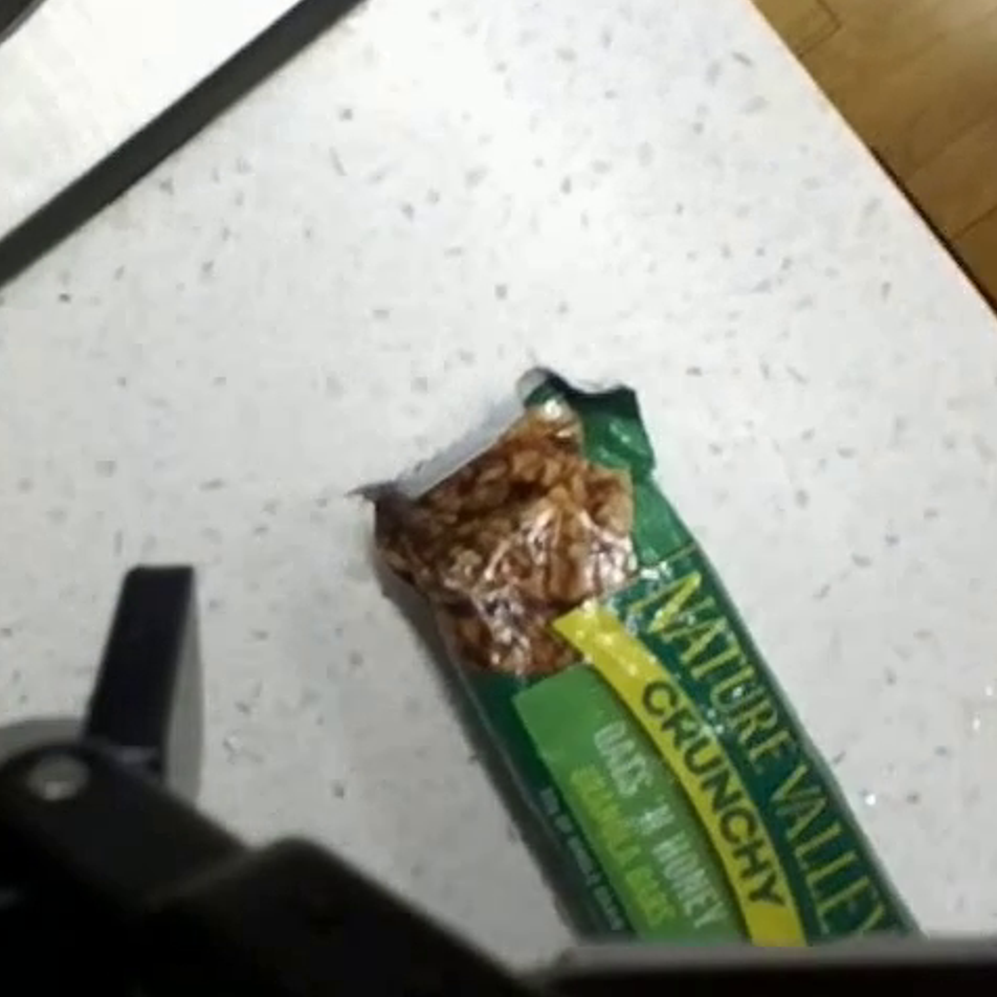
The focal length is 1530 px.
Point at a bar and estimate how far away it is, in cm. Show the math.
Location: (530, 547)
Endpoints: (501, 768), (754, 633)
Size in the image = sqrt((754 - 501)^2 + (768 - 633)^2) = 287 px
Real size: about 4.3 cm
Distance from the camera = focal length * real size / size in the image = 1530 * 4.3 / 287 = 22.9 cm
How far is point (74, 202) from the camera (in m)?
0.26
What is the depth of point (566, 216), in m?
0.26
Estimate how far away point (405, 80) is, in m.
0.26
